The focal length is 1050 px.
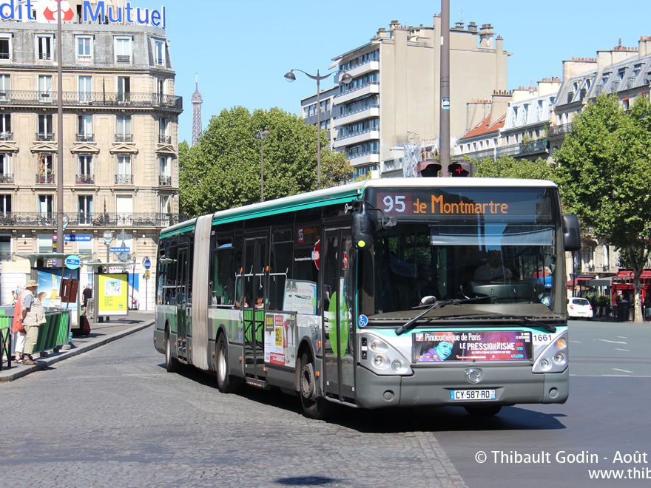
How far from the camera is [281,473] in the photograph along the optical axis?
8783mm

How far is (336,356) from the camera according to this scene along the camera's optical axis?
11882 mm

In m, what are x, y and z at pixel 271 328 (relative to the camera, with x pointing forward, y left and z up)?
(14.36, 0.74, -1.16)

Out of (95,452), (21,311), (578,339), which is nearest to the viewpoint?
(95,452)

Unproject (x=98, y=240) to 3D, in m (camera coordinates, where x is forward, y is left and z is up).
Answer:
(74.43, 16.03, 0.24)

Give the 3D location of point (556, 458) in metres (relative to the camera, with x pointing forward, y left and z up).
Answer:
(9.60, -2.11, -1.96)

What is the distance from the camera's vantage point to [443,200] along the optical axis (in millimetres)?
11425

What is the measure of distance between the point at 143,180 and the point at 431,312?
6621cm

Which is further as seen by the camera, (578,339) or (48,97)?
(48,97)

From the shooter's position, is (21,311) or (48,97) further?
(48,97)

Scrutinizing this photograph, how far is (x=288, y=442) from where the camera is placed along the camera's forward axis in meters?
10.7

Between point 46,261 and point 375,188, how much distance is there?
107 ft

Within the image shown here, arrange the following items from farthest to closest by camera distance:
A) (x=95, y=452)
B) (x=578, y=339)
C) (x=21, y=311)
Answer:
(x=578, y=339) > (x=21, y=311) > (x=95, y=452)

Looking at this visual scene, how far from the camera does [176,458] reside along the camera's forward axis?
380 inches

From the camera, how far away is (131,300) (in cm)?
7167

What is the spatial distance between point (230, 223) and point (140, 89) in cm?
6111

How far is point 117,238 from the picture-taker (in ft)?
239

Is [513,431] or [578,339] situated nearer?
[513,431]

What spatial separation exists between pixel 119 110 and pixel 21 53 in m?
8.07

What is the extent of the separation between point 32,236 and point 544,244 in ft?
218

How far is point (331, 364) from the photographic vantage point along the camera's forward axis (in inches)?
474

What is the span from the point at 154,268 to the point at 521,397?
67287mm

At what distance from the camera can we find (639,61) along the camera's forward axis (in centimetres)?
7929
